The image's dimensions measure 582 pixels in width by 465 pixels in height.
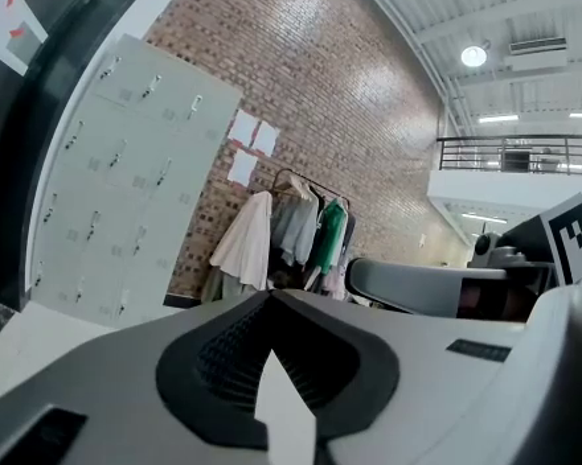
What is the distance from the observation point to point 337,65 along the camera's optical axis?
1.955m

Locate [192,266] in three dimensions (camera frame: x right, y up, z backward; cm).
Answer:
(-85.4, -32.2, -165.7)

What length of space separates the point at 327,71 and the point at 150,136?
214.5 centimetres

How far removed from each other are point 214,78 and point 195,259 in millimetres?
1451

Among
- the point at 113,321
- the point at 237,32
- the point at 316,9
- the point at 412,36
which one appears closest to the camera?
the point at 113,321

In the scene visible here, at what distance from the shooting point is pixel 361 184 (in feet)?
8.725

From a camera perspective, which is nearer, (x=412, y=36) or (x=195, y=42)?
(x=195, y=42)

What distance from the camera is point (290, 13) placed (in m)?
1.416

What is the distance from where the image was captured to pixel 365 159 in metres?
2.599

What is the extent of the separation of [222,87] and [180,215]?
881 mm

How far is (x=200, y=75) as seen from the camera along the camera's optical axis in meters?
0.915

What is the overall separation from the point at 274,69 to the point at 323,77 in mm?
686

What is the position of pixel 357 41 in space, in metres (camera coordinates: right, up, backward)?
(1.085, 2.750, -2.053)

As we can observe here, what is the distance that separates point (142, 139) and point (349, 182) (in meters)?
2.314

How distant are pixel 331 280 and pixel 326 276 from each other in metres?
0.074

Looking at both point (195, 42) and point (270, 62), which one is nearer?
point (195, 42)

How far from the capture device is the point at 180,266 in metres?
1.596

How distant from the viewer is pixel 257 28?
51.28 inches

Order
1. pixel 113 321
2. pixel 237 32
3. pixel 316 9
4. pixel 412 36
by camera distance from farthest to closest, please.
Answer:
pixel 412 36, pixel 316 9, pixel 237 32, pixel 113 321

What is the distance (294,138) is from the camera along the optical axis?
187.8cm

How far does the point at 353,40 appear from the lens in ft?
6.581

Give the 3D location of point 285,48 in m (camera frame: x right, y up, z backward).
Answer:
(-0.024, 1.905, -1.524)

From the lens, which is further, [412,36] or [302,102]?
[412,36]
